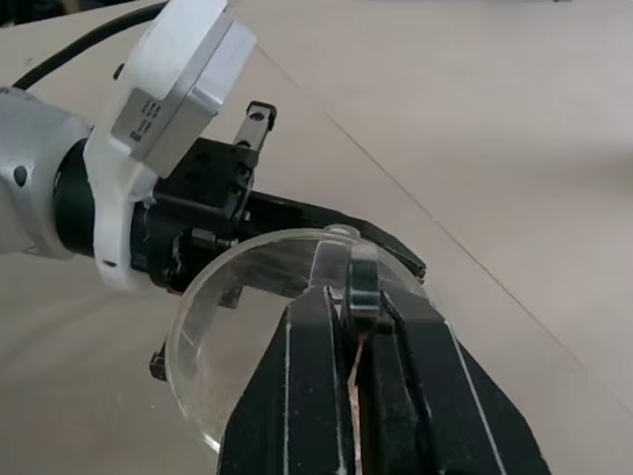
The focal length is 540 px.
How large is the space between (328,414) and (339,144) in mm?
354

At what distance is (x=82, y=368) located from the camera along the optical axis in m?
0.260

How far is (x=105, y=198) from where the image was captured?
0.188 m

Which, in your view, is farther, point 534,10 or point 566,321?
point 534,10

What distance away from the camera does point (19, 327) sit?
0.908 ft

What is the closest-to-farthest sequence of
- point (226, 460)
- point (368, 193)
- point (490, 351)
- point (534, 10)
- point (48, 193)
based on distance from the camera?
1. point (226, 460)
2. point (48, 193)
3. point (490, 351)
4. point (368, 193)
5. point (534, 10)

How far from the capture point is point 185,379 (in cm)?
14.0

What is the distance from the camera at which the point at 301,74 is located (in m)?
0.484

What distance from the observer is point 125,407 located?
0.245 meters

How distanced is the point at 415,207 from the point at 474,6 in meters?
0.363

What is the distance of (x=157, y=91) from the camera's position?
0.503ft

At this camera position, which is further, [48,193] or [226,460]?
[48,193]

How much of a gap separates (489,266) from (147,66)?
22.8 centimetres

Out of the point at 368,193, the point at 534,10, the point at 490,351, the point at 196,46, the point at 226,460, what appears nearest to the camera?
the point at 226,460

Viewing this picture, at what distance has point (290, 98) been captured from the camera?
0.453m

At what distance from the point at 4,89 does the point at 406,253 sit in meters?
0.178

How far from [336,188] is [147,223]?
187 mm

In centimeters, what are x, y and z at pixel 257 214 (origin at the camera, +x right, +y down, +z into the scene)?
(-2.3, -0.9, 21.5)

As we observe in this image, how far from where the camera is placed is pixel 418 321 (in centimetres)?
7.9

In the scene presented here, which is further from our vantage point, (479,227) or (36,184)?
(479,227)

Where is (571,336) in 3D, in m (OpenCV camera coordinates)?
(0.130, 0.051, 0.278)

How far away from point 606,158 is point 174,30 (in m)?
0.348

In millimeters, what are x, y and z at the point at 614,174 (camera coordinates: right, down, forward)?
(207, -43, 383)
